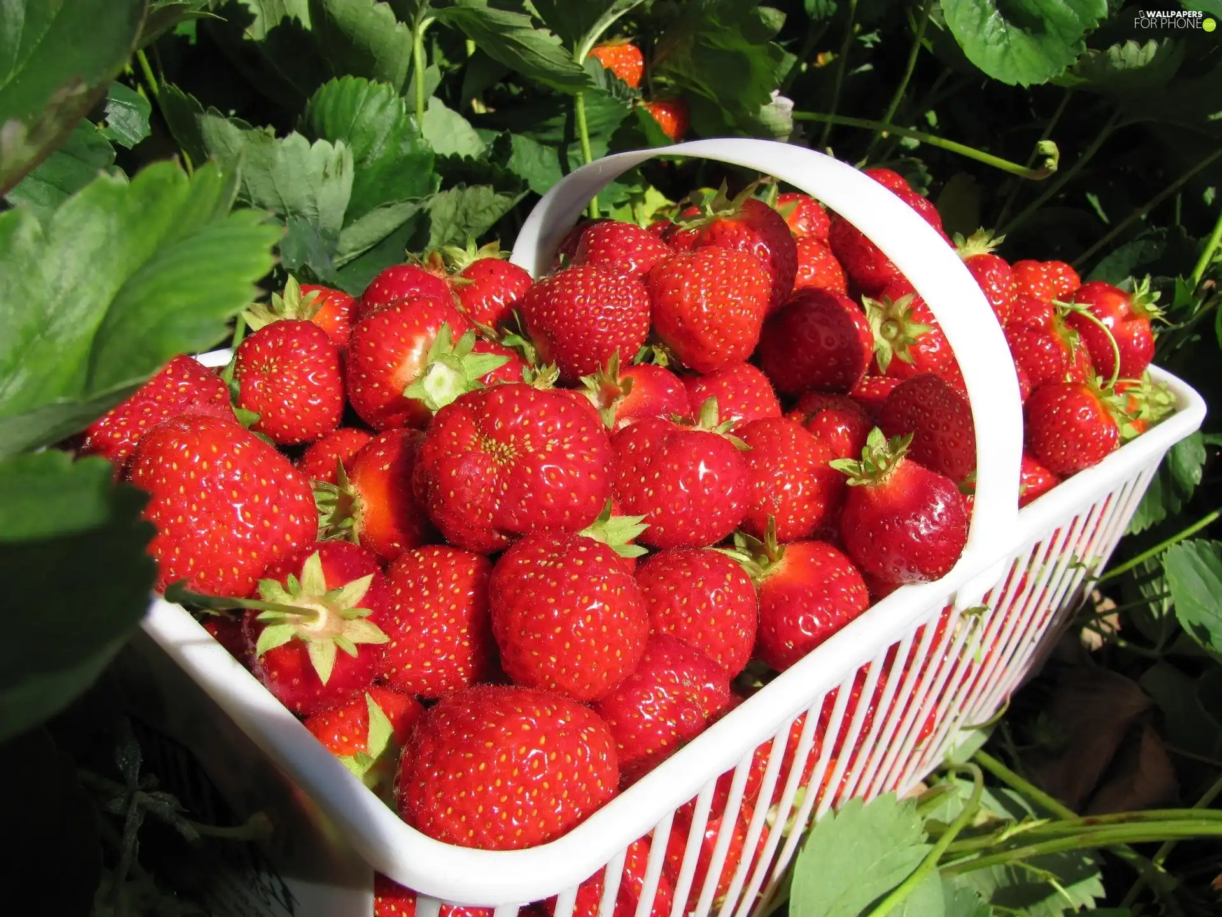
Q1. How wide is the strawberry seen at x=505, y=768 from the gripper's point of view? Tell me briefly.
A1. Probably around 4.1cm.

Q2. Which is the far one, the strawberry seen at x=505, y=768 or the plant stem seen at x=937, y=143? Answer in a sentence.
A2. The plant stem is deeper.

